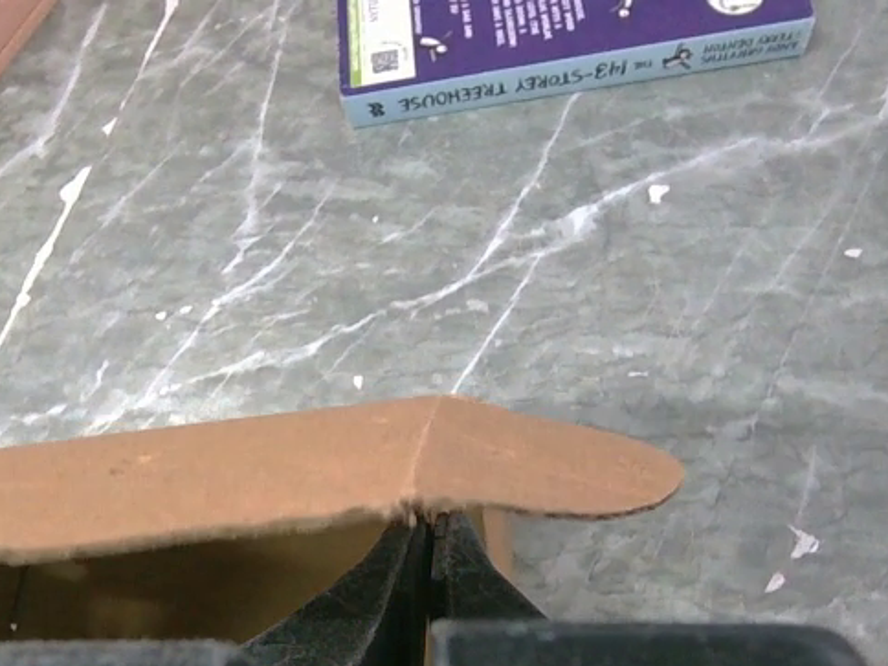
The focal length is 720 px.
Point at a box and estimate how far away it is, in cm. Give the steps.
Location: (415, 55)
Opposite edges: (340, 63), (751, 63)
Size in the image = 751 - 340 = 411 px
True size ≈ 17.6 cm
Depth = focal length * true size / size in the image = 720 * 17.6 / 411 = 30.8 cm
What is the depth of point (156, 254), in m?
0.311
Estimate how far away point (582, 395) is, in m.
0.261
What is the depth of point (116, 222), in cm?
32.1
